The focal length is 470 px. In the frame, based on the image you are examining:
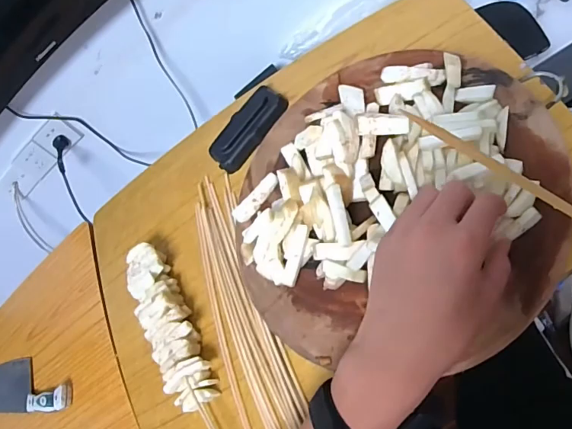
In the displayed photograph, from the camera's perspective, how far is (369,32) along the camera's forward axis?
544 millimetres

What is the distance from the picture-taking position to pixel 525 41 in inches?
31.66

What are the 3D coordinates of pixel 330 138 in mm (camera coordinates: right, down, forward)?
(39, -67, 415)

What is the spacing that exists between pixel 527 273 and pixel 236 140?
0.357 meters

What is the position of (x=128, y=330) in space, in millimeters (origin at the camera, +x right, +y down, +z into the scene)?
(-211, 145, 567)

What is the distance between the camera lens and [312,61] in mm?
573

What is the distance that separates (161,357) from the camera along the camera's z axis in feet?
1.554

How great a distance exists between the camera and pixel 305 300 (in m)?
0.411

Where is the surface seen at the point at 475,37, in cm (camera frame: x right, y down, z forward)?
(20.3, -19.8, 46.4)

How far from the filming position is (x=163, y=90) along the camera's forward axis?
91.0cm

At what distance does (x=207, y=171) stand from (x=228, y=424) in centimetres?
29.1

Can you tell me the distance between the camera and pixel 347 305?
15.47 inches

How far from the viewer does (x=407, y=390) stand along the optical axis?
27.3cm

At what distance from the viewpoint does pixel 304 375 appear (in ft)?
1.440

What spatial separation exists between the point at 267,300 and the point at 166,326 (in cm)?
13.4
